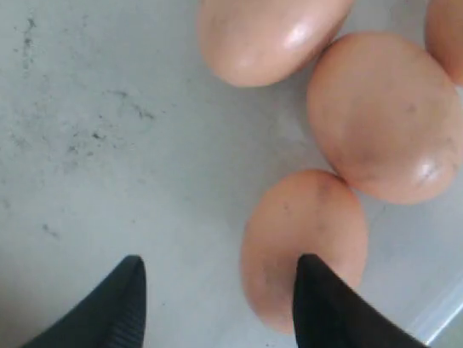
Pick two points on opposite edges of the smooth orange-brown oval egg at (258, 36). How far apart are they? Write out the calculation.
Real size ≈ 4.1 cm
Opposite edges: (199, 36), (334, 36)
Size in pixels = 334 - 199 = 135 px
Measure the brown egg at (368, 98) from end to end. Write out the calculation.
Real size ≈ 5.3 cm
Opposite edges: (324, 54), (451, 181)
Size in pixels = √((451 - 324)² + (181 - 54)²) = 180 px
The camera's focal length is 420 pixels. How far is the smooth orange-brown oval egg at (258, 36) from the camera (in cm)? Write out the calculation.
Depth = focal length × real size / size in pixels = 420 × 4.1 / 135 = 12.8 cm
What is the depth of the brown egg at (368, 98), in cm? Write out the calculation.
Depth = focal length × real size / size in pixels = 420 × 5.3 / 180 = 12.4 cm
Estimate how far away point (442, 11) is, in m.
0.12
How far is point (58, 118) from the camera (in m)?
0.17
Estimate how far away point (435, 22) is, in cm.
12.4
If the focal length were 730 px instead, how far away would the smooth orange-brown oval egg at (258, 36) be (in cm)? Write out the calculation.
Depth = focal length × real size / size in pixels = 730 × 4.1 / 135 = 22.2 cm
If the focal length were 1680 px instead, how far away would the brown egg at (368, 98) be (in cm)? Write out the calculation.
Depth = focal length × real size / size in pixels = 1680 × 5.3 / 180 = 49.5 cm
